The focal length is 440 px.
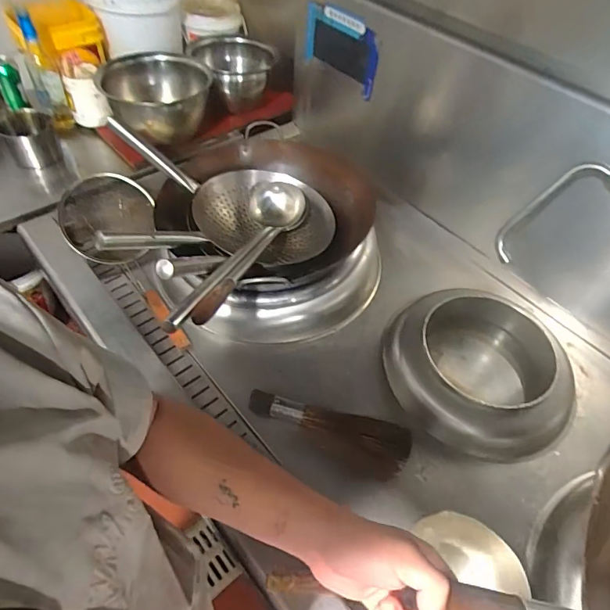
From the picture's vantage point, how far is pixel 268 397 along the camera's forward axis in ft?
2.687

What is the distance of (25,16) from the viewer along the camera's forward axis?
1.130 meters

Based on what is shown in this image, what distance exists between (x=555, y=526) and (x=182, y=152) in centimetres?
121.0

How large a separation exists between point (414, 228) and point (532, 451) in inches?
23.90

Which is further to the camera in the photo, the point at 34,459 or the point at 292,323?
the point at 292,323

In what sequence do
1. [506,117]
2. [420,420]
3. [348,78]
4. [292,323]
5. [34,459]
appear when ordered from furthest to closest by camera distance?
[348,78] → [506,117] → [292,323] → [420,420] → [34,459]

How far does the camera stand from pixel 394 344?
0.913 meters

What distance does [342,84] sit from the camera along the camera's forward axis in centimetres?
123.0

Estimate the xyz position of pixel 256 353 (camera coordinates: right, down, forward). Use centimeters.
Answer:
(-10.2, 10.3, 93.0)

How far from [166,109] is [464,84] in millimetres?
759

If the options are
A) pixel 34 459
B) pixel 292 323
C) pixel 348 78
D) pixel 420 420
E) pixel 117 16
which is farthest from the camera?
pixel 117 16

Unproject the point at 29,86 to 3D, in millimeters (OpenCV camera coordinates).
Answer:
(-814, -645, 1301)

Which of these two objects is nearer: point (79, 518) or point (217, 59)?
point (79, 518)

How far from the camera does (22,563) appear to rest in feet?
0.733

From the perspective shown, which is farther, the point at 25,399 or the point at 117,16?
the point at 117,16

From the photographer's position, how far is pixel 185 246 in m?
0.882

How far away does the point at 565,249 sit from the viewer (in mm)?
1037

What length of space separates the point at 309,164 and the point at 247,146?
0.550ft

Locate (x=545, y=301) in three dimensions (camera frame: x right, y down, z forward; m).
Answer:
(0.586, -0.009, 1.075)

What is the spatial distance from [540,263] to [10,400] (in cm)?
113.7

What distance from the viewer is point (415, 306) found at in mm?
985

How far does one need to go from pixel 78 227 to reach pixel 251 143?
0.476m

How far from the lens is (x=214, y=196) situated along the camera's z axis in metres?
1.059
